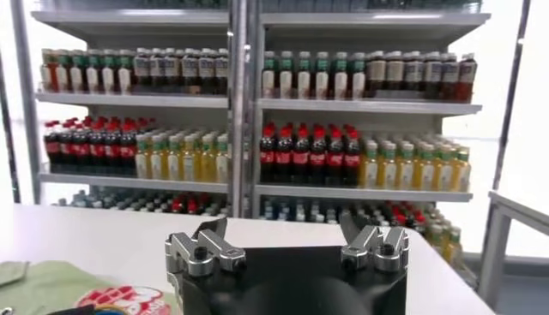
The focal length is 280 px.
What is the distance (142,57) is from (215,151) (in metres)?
0.51

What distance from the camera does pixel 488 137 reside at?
1445 millimetres

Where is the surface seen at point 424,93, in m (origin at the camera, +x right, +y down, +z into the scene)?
(0.594, -0.264, 1.130)

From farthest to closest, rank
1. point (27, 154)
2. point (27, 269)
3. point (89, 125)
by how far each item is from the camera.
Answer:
1. point (27, 154)
2. point (89, 125)
3. point (27, 269)

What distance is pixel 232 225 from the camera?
62.6cm

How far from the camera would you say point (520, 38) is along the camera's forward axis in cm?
129.9

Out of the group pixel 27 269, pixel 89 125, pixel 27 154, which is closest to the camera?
pixel 27 269

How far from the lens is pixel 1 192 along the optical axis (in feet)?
6.49

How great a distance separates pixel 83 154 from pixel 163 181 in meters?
0.38

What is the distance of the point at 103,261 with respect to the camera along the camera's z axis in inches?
18.56

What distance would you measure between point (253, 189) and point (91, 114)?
1079 mm

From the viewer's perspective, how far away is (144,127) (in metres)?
1.33

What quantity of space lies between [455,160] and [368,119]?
1.466ft

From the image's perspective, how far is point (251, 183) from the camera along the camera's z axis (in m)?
1.18

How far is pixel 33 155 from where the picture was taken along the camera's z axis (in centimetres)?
191.0

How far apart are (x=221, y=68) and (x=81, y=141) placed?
699 mm

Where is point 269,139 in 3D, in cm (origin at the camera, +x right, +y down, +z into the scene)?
(-3.2, -7.8, 116.5)

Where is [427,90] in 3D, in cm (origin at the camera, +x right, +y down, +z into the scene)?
(60.4, -27.6, 112.2)

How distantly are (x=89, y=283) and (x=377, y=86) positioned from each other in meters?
1.11

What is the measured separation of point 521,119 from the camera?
149.6cm

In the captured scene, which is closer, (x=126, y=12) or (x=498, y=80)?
(x=126, y=12)

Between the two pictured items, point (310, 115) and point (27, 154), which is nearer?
point (310, 115)

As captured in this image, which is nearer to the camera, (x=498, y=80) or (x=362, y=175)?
(x=362, y=175)
